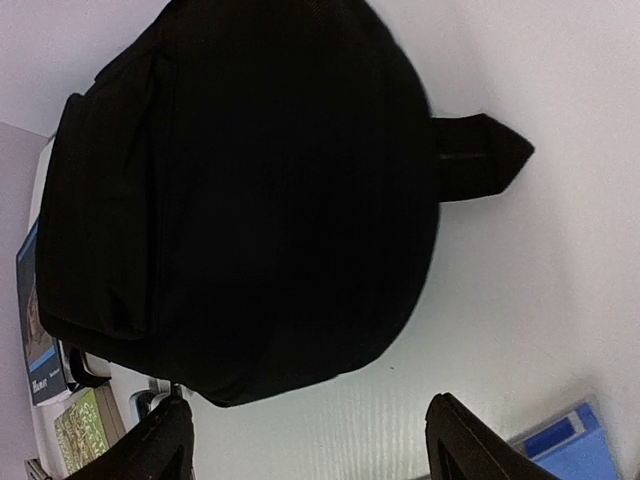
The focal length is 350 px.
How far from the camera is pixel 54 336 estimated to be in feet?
0.950

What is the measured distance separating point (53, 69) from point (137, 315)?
517mm

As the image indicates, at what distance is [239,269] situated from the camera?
0.633 ft

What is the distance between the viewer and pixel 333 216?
0.185 m

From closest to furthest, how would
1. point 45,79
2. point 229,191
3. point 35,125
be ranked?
1. point 229,191
2. point 45,79
3. point 35,125

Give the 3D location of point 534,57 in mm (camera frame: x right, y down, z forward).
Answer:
(138, -114, 163)

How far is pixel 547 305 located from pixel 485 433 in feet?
0.392

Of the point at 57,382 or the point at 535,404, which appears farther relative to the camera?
the point at 57,382

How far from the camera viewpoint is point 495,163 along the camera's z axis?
0.168 m

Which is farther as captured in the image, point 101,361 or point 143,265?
point 101,361

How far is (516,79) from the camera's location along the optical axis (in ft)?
0.553

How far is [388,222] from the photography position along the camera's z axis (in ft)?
0.605

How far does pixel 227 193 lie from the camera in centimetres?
19.6

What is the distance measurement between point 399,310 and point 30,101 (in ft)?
2.474

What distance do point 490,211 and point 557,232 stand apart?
0.040m

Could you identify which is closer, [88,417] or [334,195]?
[334,195]

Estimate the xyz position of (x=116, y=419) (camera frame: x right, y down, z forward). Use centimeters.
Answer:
(-21.6, 19.7, 30.2)

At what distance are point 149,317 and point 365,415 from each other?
16.0cm

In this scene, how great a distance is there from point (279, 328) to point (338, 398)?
60 millimetres

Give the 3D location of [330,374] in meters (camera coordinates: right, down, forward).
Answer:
(0.011, 0.080, 0.195)

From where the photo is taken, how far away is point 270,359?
19.0 cm

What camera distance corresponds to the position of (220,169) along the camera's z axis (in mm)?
198

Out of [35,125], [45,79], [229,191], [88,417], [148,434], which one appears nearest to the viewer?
[148,434]
